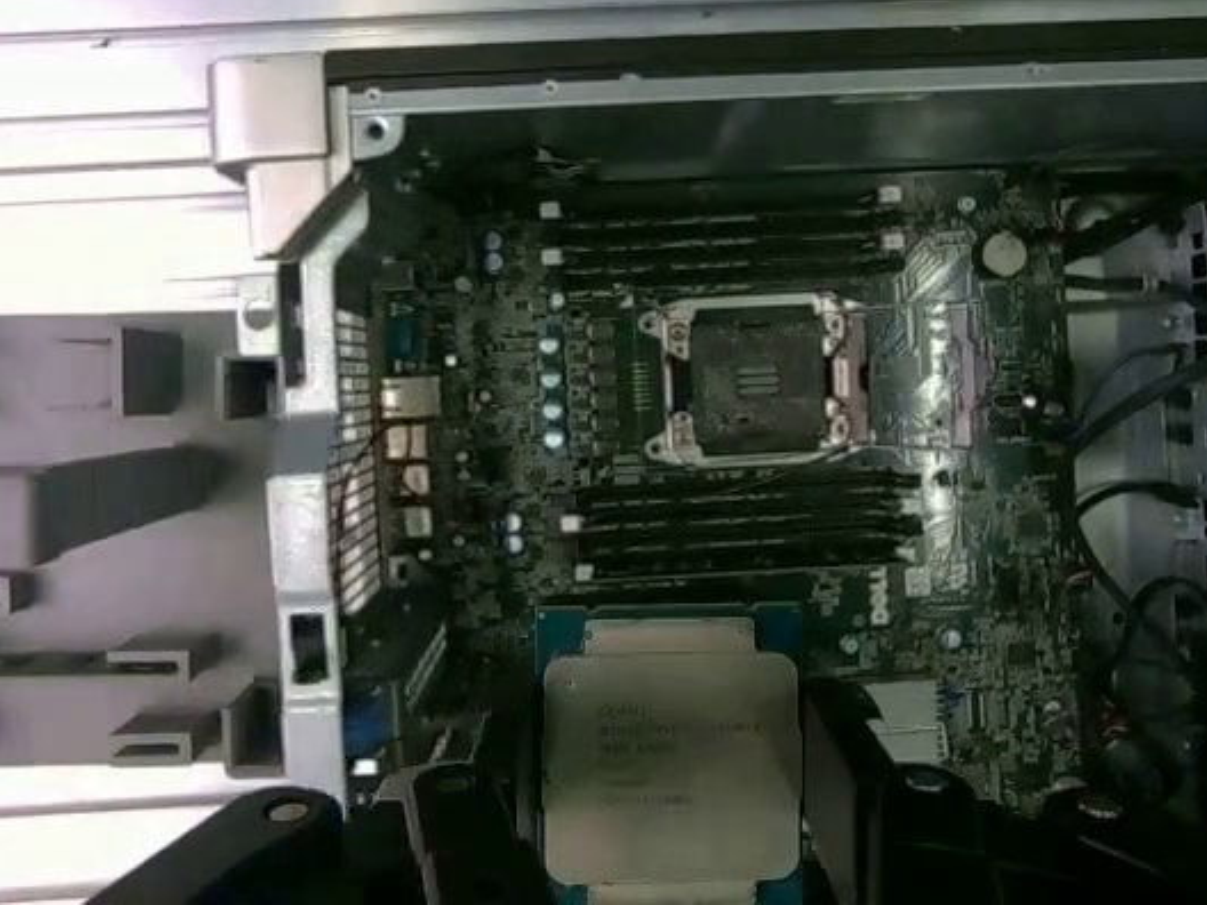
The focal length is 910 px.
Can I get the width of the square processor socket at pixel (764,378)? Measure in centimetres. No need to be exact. Roughly 9 centimetres.
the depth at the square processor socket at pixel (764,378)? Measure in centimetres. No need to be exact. Roughly 41 centimetres.
